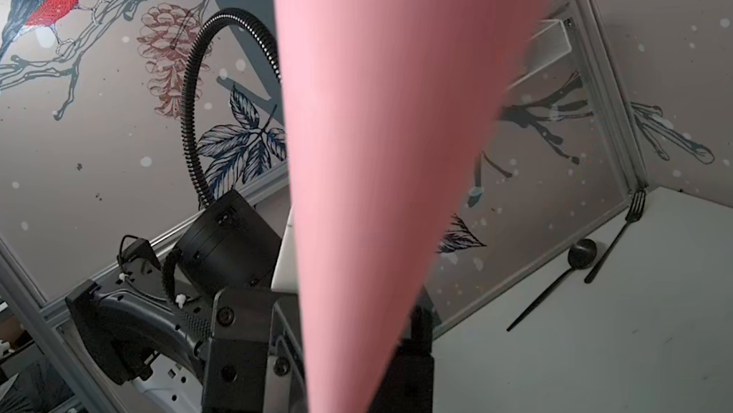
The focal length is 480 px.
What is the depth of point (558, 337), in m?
0.715
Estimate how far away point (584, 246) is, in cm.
80.7
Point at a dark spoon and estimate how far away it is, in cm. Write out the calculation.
Pixel: (582, 253)
Opposite edges: (506, 330), (594, 241)
Size in the image = sqrt((594 - 506)**2 + (330 - 241)**2) = 125 px
Real size ~ 20.4 cm
Distance = focal length * real size / size in the image = 480 * 20.4 / 125 = 78.3 cm
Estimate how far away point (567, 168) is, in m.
0.932
